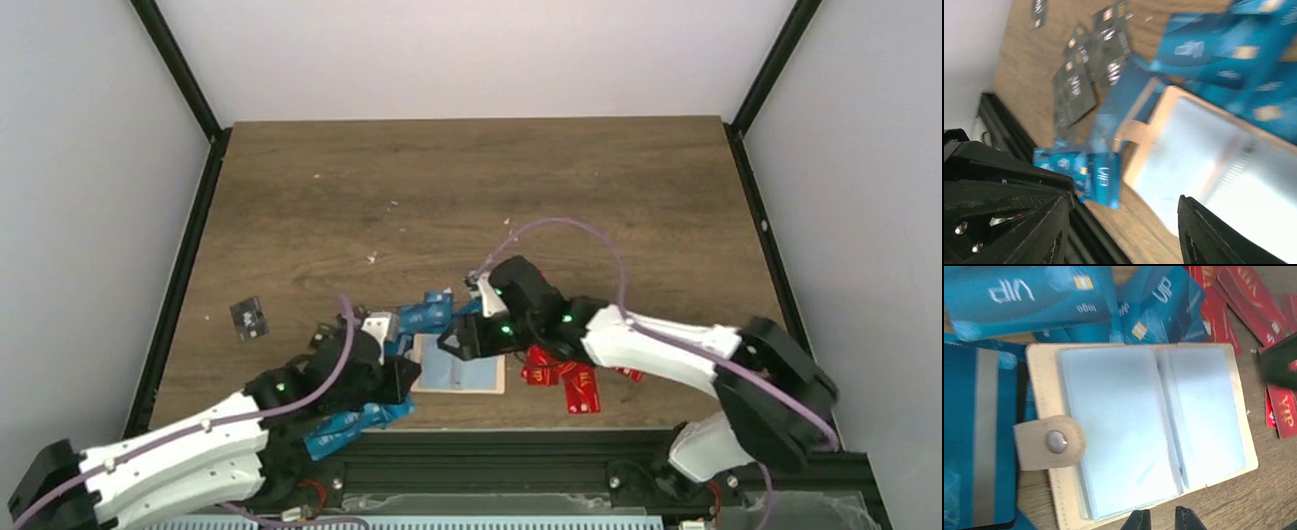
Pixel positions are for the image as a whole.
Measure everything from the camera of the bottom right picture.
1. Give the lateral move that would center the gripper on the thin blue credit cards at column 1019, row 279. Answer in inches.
Left by 3 inches.
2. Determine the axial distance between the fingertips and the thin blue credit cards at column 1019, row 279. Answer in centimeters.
10 centimeters.
